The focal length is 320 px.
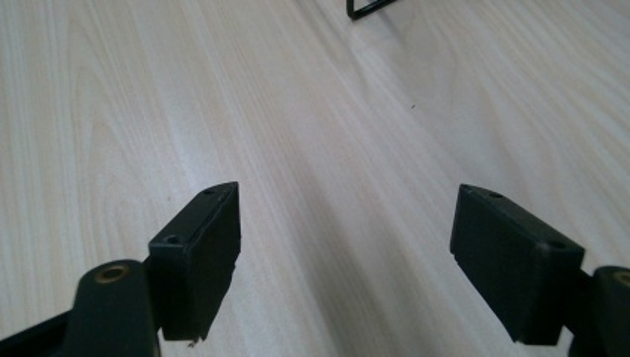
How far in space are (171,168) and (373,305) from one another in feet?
0.387

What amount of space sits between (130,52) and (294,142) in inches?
4.75

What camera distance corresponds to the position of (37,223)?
6.47 inches

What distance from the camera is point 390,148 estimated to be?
155 millimetres

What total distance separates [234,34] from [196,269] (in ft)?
0.522

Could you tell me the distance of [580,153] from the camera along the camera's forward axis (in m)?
0.146

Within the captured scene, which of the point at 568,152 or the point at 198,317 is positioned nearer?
the point at 198,317

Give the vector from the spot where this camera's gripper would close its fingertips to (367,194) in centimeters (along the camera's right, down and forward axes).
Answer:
(1.6, 0.1, 3.7)

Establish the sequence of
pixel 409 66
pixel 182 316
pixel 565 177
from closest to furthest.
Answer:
pixel 182 316 < pixel 565 177 < pixel 409 66

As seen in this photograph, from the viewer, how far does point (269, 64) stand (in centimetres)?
17.8

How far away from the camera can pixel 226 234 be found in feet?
0.284

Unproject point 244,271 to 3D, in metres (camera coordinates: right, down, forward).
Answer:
(-0.031, 0.042, 0.145)

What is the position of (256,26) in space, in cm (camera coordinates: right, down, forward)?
(-3.4, -8.9, 18.8)

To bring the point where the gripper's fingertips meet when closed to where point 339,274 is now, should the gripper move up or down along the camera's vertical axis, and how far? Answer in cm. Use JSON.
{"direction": "down", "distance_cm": 3.5}

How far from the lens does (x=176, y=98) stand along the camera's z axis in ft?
0.586

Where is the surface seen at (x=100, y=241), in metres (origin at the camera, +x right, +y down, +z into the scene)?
(-0.105, 0.031, 0.157)

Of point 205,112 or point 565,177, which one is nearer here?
point 565,177

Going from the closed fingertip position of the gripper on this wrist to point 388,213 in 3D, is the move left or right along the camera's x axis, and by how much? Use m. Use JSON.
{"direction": "right", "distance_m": 0.025}

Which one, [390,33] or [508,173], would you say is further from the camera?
[390,33]

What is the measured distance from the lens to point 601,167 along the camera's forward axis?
143 mm

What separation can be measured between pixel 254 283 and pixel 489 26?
17.7 cm

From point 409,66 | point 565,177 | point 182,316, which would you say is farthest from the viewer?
point 409,66

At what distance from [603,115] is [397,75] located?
9.7 centimetres

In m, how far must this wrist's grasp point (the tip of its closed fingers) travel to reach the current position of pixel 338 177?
0.042

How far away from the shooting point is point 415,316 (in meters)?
0.132

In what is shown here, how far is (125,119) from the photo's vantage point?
178 mm

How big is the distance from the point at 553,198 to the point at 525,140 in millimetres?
29
